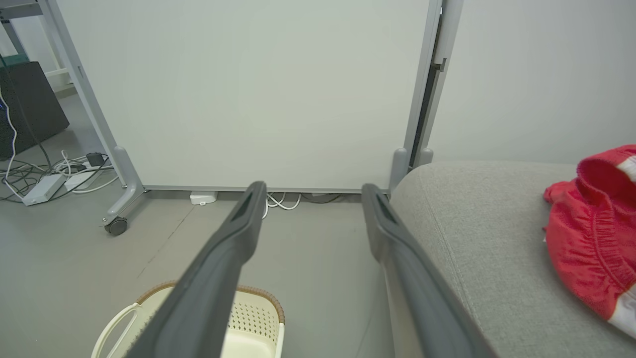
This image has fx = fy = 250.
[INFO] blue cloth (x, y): no blue cloth visible
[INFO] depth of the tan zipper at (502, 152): not in this picture
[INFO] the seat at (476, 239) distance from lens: 0.305 m
